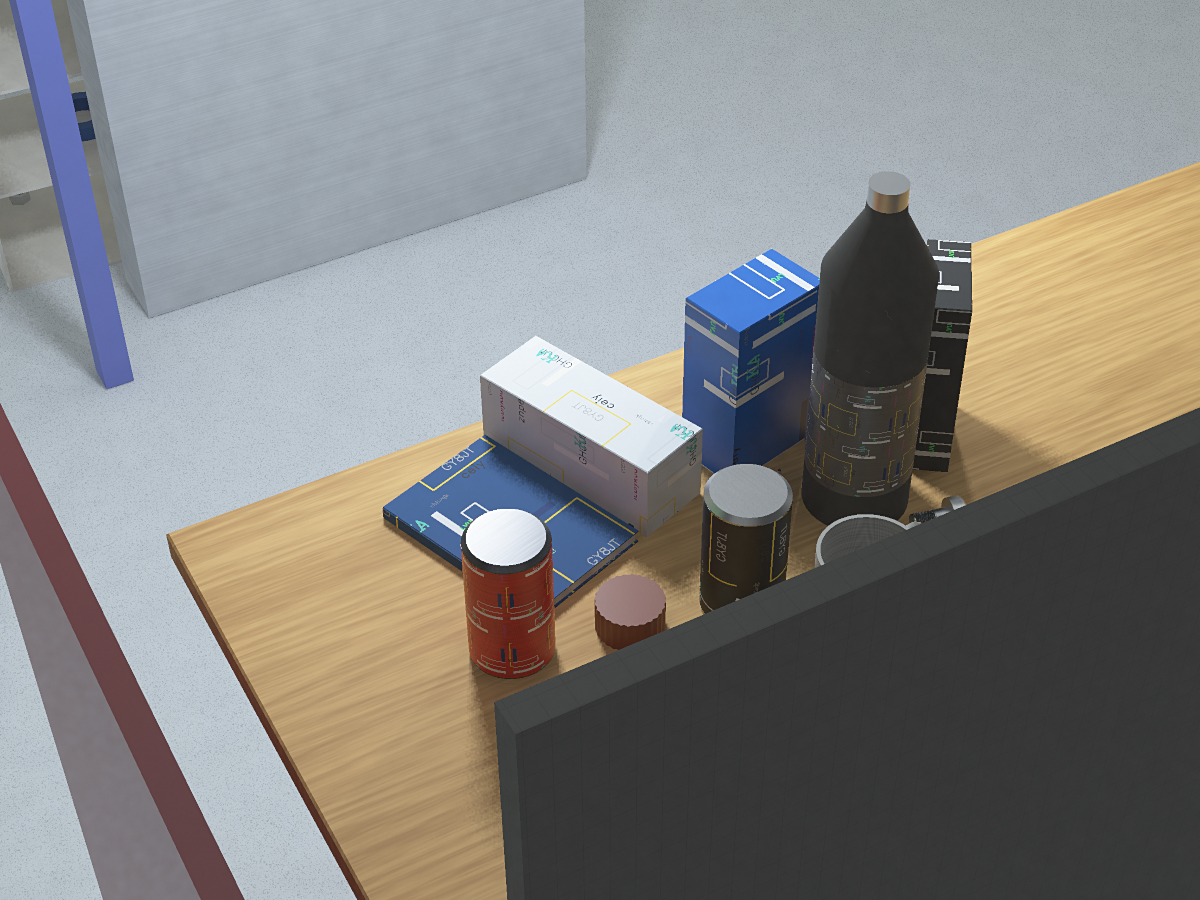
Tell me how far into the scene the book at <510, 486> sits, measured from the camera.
1.6 metres
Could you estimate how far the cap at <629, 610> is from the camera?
1.5 metres
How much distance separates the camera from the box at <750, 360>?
1.6 metres
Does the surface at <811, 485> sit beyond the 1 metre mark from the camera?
yes
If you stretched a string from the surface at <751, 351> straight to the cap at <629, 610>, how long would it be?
0.2 metres
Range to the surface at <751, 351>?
1.5 metres
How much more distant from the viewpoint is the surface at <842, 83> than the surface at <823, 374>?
2.2 metres
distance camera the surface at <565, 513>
1.6 metres
